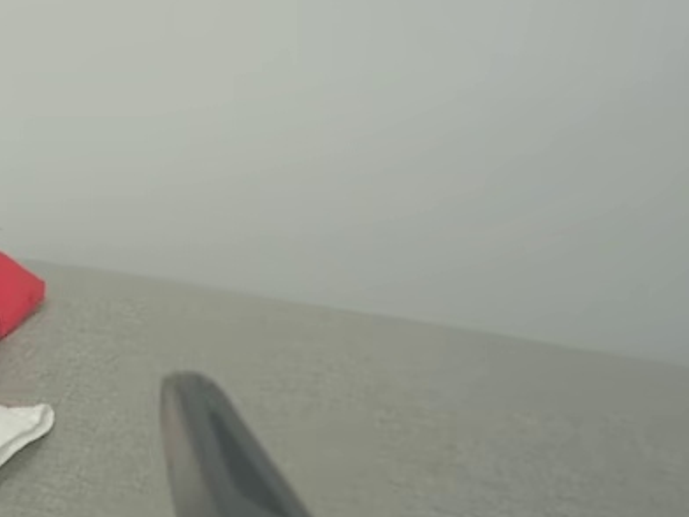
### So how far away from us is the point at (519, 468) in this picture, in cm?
38.5 cm

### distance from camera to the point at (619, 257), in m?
0.720 m

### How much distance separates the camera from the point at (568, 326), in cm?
73.9 cm

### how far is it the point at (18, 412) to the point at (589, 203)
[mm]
486 mm

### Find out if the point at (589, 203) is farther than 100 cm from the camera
Nope

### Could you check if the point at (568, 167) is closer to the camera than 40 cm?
Nope

